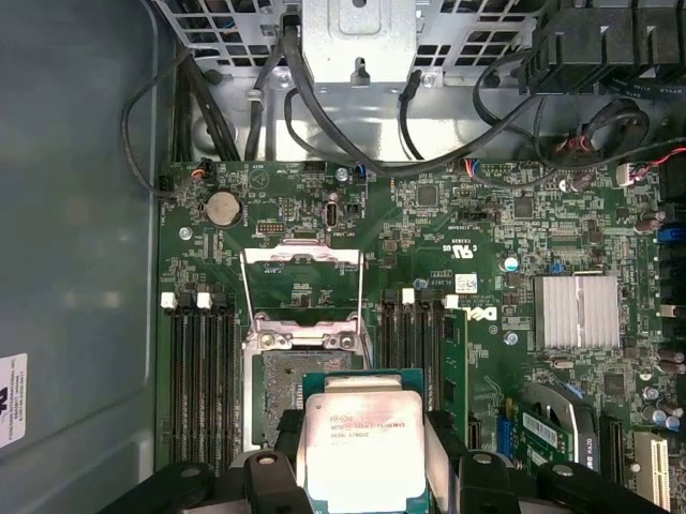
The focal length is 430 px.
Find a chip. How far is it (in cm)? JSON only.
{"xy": [427, 193], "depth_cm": 25.8}
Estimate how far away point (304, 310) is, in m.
0.25
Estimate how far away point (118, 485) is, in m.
0.22
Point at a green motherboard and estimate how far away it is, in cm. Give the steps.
Position in the image: (456, 251)
Edge pixels: (159, 317), (656, 311)
Size in pixels = √((656 - 159)² + (317 - 311)²) = 497 px
Actual size ≈ 29.7 cm
Depth = focal length · actual size / size in pixels = 430 · 29.7 / 497 = 25.7 cm
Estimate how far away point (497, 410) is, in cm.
25.0
